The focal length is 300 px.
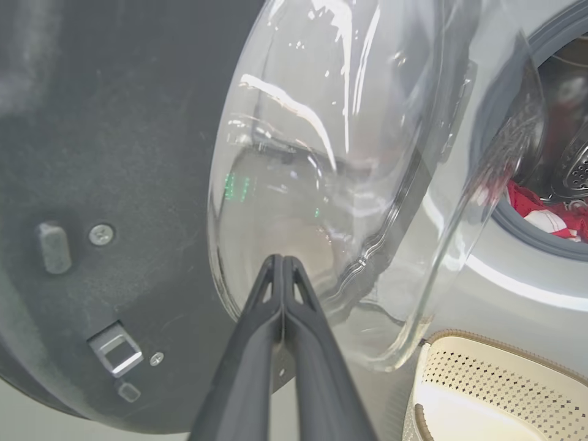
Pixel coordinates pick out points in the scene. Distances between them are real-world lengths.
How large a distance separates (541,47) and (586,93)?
1.131ft

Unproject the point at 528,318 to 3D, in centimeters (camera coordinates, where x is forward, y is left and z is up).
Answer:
(46.7, -37.3, -15.6)

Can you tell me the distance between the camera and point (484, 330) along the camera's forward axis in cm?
51.3

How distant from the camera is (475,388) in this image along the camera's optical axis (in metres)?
0.513

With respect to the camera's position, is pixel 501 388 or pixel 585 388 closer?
pixel 585 388

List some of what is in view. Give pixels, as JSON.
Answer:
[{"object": "latch", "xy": [116, 355]}]

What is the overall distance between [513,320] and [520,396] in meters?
0.136

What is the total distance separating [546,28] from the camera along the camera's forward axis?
0.333m

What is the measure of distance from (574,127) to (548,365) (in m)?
0.457

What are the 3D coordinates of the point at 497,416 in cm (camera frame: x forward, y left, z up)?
(50.1, -35.7, -34.3)

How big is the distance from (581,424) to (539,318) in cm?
17.1

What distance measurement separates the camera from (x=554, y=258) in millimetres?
426

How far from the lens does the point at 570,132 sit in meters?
0.593

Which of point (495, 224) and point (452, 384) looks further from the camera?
point (452, 384)

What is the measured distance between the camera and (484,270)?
47.3cm

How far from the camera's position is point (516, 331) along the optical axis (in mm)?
488

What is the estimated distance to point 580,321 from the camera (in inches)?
16.95
